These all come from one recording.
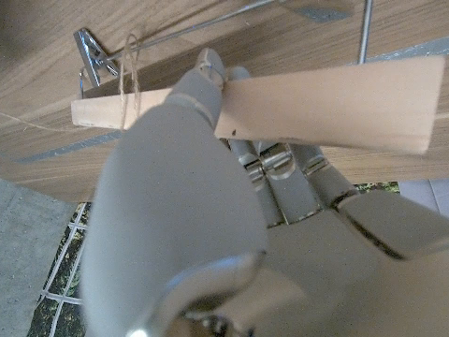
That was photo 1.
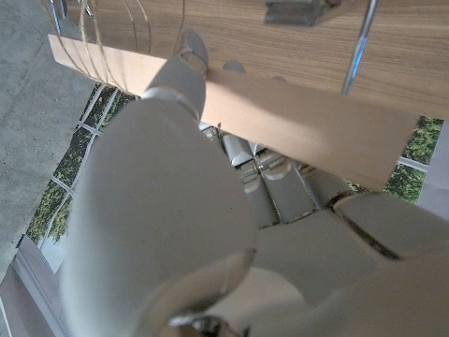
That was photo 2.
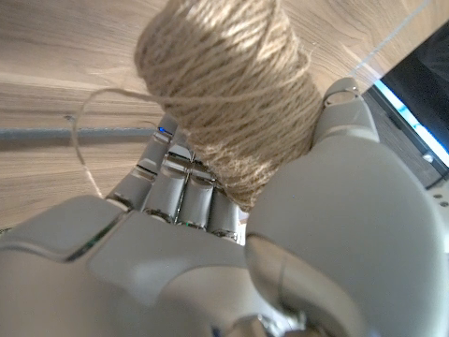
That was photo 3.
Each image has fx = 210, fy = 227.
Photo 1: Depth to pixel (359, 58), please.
202 millimetres
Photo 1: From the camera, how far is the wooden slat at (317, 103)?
94 millimetres
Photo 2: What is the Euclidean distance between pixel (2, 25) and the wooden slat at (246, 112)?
900 millimetres
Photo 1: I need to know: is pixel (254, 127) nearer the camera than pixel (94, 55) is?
yes
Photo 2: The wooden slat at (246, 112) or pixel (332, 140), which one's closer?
pixel (332, 140)
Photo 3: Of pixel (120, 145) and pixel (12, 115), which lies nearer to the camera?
pixel (12, 115)
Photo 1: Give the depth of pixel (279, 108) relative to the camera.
104 millimetres
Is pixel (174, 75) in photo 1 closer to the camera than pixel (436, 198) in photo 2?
yes
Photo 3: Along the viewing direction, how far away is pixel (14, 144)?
266 millimetres
